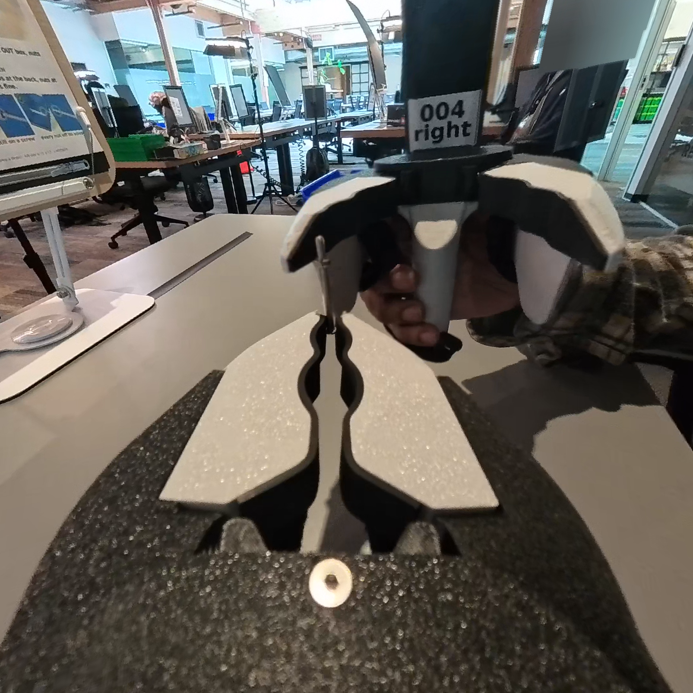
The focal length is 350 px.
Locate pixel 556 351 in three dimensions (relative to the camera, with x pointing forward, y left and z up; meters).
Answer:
(0.330, -0.193, -0.004)

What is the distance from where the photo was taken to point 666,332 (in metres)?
0.309

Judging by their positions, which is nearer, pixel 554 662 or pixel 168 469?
pixel 554 662

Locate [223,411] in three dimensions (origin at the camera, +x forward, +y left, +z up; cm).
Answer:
(8.1, 2.9, -1.5)

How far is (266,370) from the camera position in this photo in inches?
3.73

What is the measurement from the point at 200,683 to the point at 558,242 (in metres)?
0.132

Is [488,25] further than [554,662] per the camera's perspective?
Yes

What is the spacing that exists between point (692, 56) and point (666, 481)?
439.0 cm

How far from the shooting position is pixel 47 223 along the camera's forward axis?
0.404 m

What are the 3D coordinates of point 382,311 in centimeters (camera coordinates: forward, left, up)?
(21.7, -2.2, 2.2)

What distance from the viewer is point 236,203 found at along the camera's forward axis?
334.4 centimetres

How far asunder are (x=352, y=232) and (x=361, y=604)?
0.432 ft

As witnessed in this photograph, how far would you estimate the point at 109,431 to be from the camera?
28.9 centimetres

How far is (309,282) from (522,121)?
1821 millimetres

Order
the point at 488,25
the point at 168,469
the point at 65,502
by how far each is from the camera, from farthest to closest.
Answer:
the point at 65,502
the point at 488,25
the point at 168,469

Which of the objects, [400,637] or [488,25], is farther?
[488,25]

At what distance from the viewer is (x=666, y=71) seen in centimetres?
360.3

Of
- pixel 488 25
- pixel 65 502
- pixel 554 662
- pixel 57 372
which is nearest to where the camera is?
pixel 554 662

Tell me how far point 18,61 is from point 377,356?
1.673 feet

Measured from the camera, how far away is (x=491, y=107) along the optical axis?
65.18 inches

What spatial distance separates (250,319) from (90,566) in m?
0.398

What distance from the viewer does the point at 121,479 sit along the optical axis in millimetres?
65

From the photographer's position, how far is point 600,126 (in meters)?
1.503
